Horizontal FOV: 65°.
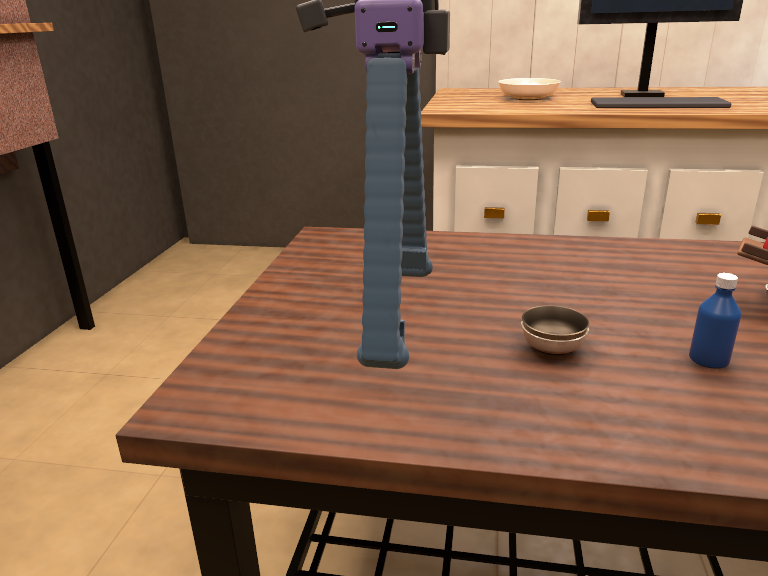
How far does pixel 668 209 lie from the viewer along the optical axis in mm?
2327

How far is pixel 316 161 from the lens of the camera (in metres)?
3.696

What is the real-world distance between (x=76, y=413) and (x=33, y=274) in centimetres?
85.5

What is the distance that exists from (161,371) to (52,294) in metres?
0.814

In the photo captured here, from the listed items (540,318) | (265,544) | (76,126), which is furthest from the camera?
(76,126)

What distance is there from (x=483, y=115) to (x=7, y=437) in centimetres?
211.7

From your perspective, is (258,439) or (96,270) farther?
(96,270)

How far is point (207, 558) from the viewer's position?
981 mm

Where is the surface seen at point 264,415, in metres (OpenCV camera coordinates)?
(-0.175, 0.186, 0.888)

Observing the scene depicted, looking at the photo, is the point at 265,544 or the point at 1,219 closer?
the point at 265,544

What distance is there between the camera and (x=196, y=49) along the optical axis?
3.544 m

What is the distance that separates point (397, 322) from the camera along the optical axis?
552mm

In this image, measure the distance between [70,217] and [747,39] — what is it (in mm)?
3502

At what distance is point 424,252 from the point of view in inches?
29.06

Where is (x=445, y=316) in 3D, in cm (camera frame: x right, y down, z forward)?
(11.8, 5.5, 116.2)

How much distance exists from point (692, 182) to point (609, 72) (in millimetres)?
1178

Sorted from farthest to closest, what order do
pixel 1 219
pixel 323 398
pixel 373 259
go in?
pixel 1 219
pixel 323 398
pixel 373 259

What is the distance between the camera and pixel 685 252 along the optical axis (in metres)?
1.432

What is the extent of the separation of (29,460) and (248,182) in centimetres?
217.1

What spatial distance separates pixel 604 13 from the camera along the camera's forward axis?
242.7cm

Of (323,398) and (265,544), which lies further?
(265,544)

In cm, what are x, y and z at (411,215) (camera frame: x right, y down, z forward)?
(3.2, -8.5, 71.5)

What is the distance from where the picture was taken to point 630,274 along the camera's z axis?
1322 millimetres
